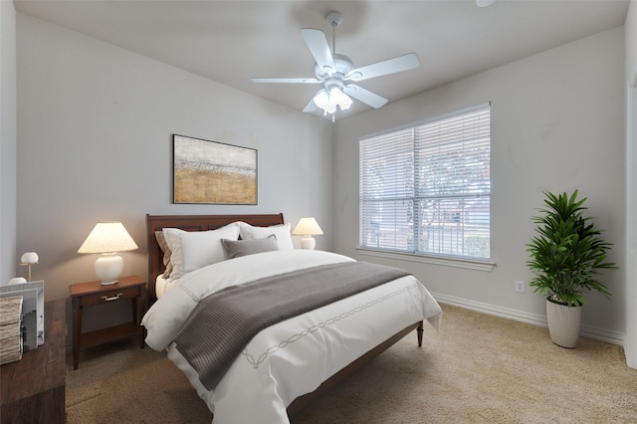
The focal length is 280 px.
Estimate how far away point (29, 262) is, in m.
2.010
